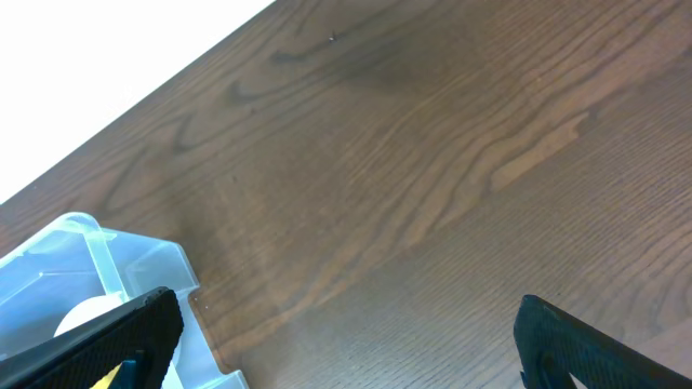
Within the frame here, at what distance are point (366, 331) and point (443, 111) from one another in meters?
0.247

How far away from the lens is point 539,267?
1.103ft

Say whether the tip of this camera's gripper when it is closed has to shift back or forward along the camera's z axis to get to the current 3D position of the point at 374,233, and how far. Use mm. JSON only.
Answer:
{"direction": "forward", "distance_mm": 280}

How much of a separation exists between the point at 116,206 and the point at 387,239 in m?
0.349

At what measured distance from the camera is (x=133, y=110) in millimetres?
467

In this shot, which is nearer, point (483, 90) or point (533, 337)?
point (533, 337)

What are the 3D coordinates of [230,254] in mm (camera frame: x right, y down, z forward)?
(-129, 71, 405)

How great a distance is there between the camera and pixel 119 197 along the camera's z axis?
45.0 centimetres

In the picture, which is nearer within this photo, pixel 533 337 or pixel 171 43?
pixel 533 337

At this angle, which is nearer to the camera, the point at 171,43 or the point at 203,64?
the point at 171,43

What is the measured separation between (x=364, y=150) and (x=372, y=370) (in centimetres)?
22.9

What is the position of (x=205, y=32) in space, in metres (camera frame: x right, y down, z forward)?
(-0.169, -0.198, 0.431)

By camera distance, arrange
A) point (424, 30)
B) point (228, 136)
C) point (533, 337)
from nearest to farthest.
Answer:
1. point (533, 337)
2. point (424, 30)
3. point (228, 136)

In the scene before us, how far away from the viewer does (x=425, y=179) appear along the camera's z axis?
373 mm

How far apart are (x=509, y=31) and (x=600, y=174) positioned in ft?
0.581

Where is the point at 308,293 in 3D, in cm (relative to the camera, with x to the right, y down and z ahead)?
(-3.7, 10.8, 37.9)

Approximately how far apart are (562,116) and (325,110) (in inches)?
9.85

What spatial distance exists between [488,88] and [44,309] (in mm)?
552

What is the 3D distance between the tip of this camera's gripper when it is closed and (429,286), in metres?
0.280

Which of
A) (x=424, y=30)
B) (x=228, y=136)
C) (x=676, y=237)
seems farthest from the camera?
(x=228, y=136)

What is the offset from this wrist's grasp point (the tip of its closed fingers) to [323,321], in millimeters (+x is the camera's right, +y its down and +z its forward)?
(-20, 101, 276)

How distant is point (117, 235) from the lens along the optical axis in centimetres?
32.4

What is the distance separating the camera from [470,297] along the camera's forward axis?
34.4 cm

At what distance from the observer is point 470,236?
1.161ft

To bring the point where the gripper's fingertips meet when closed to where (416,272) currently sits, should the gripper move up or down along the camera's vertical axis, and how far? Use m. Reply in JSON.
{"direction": "down", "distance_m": 0.047}

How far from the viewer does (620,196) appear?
1.088 ft

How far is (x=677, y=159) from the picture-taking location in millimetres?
327
